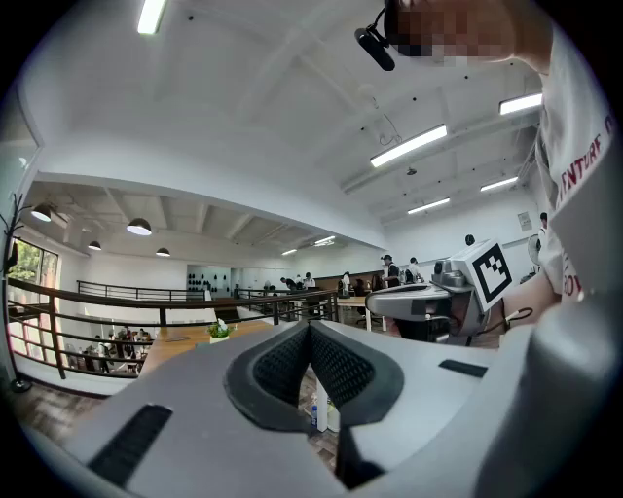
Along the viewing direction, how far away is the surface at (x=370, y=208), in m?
That's 4.69 m.

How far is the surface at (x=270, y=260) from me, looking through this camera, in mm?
I'd estimate 7094 mm.

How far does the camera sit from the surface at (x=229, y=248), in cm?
That's 655 cm.

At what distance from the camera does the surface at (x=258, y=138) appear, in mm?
Somewhere near 2142 mm.

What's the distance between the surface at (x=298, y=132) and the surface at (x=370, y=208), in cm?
Looks like 340 cm.

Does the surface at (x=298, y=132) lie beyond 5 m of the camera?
nope

